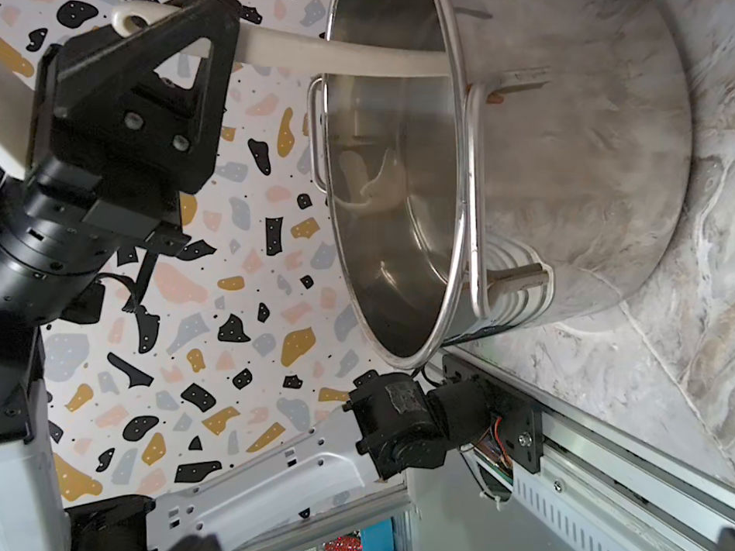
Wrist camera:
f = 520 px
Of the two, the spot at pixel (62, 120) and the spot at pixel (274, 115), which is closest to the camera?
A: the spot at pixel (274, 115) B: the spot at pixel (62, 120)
B
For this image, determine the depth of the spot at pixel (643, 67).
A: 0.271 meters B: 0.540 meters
A
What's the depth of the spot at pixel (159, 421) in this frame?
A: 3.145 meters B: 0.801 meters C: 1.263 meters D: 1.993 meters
B
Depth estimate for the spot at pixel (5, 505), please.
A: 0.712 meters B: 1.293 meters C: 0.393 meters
C
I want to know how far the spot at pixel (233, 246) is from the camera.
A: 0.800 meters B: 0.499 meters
A
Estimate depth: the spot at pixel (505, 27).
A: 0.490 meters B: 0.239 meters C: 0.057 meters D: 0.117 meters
B
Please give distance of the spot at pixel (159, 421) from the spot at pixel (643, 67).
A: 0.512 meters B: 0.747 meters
B
